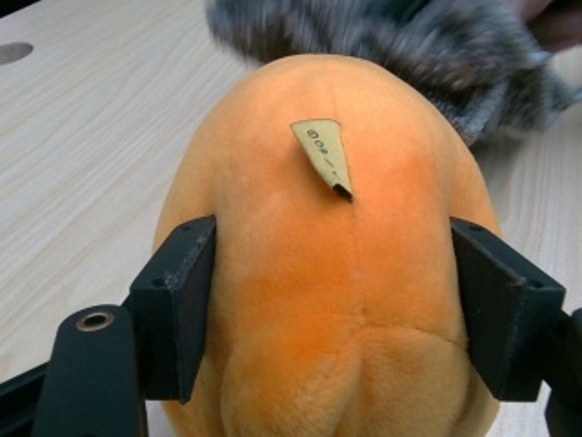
is the small tan label at pixel (324, 157) closer than 1.7 inches to the camera
[a] Yes
[b] No
b
Estimate how far from the lens the plush toy at pixel (333, 301) is.
[a] 5.1 inches
[b] 2.8 inches
b
distance the plush toy at pixel (333, 301) and the small tan label at pixel (324, 157)
[a] 1.1 inches
[b] 1.7 inches
a
Work out how much farther point (100, 55) lies from the camera than point (304, 230) does.
[a] 21.8 inches
[b] 11.4 inches
[c] 42.0 inches
b
Report the depth value at point (26, 405).
[a] 0.5 inches
[b] 1.1 inches
[c] 2.4 inches
c
between point (180, 250) and point (33, 363) which is further from camera
[a] point (180, 250)
[b] point (33, 363)
b
Distance of point (413, 144) from the lens?
[a] 3.3 inches
[b] 0.7 inches
[c] 1.2 inches
[d] 2.0 inches
a
What distance separates point (568, 303) from the camera?
[a] 10.8 inches
[b] 6.9 inches
b
